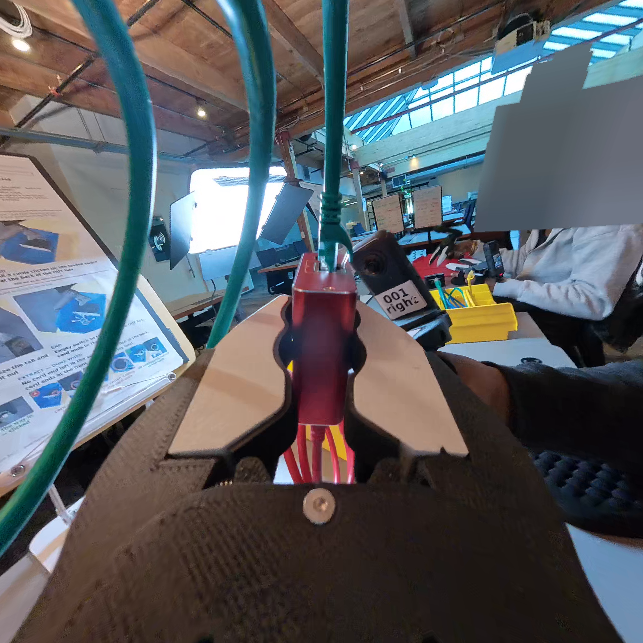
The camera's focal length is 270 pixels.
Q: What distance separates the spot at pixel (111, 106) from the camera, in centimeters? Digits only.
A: 371.8
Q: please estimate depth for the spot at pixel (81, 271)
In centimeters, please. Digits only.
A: 42.9
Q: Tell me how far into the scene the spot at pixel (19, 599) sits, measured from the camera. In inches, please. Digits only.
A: 12.7
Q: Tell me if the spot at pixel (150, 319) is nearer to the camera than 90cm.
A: yes
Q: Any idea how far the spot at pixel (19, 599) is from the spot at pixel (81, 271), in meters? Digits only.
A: 0.426
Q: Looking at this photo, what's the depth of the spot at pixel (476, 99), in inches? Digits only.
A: 195.3
